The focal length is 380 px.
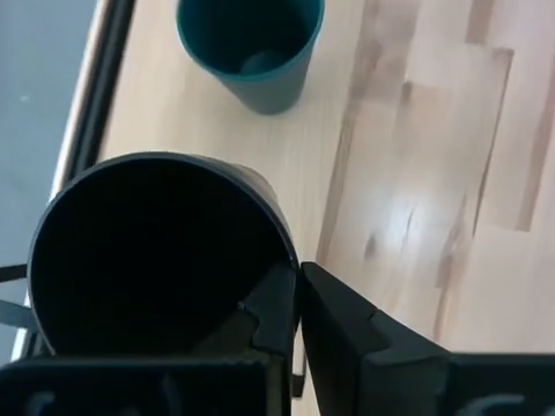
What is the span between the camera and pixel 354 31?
32.3 cm

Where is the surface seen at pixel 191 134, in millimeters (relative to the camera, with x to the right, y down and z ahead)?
(-77, -65, 331)

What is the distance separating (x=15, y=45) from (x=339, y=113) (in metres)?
1.563

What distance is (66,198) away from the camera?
0.340 ft

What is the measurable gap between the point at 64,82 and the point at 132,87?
4.058 ft

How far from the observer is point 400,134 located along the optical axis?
0.356 meters

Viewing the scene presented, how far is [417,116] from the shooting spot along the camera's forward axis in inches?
14.01

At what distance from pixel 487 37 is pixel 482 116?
0.075 metres

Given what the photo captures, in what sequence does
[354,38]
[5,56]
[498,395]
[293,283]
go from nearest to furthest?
[498,395] → [293,283] → [354,38] → [5,56]

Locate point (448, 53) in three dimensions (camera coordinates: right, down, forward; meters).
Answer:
(0.160, -0.145, 0.357)

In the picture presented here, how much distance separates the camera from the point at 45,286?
0.107m

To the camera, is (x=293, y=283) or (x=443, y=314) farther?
(x=443, y=314)

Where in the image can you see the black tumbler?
[161, 250]

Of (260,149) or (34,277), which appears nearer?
(34,277)

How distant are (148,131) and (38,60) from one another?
1360 mm

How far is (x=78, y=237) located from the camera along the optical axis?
119 millimetres

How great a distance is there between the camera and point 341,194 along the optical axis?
0.358m

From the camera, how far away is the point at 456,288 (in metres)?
0.341
